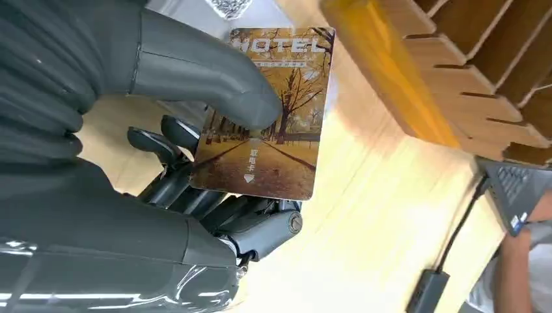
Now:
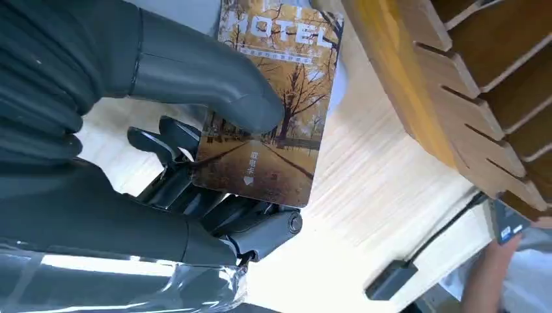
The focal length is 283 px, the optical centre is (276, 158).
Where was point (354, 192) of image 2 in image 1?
[373, 198]
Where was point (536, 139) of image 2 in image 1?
[519, 88]
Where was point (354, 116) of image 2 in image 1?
[359, 124]
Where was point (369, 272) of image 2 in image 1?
[404, 287]
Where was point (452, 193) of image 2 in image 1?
[457, 189]
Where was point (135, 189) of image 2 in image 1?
hidden
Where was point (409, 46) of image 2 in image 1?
[400, 42]
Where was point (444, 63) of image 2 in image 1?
[432, 44]
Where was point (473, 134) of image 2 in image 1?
[469, 99]
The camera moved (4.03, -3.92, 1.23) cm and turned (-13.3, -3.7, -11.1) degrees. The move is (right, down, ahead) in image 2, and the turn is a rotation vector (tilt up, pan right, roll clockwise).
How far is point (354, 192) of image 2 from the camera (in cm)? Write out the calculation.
Match in image 1: (373, 198)
Lens distortion: small
With the camera's turn undone = (373, 198) rotated by (13.3, 3.7, 11.1) degrees = (389, 152)
Parallax in y = 152 - 192 = -40 px
Pixels from centre = 152 - 158 = -6 px
Depth = (focal length × move down - pixels from centre × move ahead) / parallax = (283 × (-3.92) - (-6) × 1.23) / (-40) = (-1109.36 - (-7.38)) / (-40) = -1101.98 / (-40) = 27.5 cm
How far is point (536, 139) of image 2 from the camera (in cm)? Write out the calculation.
Match in image 1: (519, 88)
Lens distortion: small
With the camera's turn undone = (519, 88) rotated by (13.3, 3.7, 11.1) degrees = (589, 65)
Parallax in y = 65 - 139 = -74 px
Pixels from centre = 65 - 158 = -93 px
Depth = (focal length × move down - pixels from centre × move ahead) / parallax = (283 × (-3.92) - (-93) × 1.23) / (-74) = (-1109.36 - (-114.39)) / (-74) = -994.97 / (-74) = 13.4 cm
